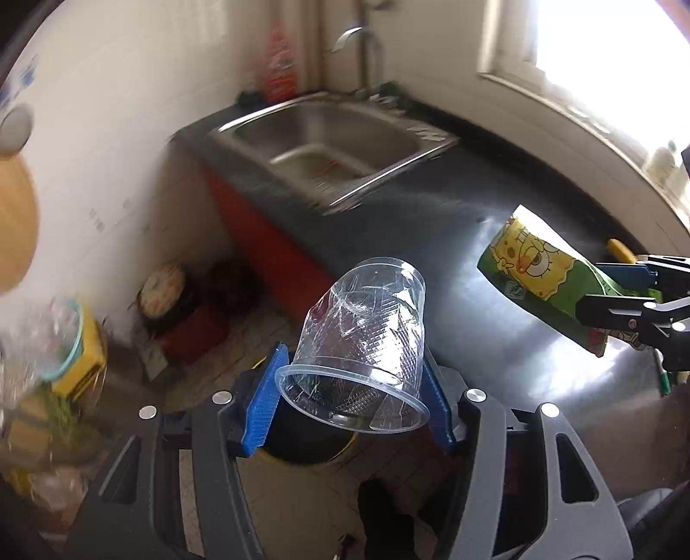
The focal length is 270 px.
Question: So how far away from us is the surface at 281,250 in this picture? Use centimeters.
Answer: Maybe 54.7 cm.

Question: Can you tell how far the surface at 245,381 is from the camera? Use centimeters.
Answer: Roughly 8.0 cm from the viewpoint.

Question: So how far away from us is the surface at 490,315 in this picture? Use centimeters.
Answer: The surface at 490,315 sits about 26.9 cm away.

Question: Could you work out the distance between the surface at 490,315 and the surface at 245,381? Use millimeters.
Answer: About 275 mm apart.

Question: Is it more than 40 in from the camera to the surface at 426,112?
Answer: no

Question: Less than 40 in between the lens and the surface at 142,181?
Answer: yes

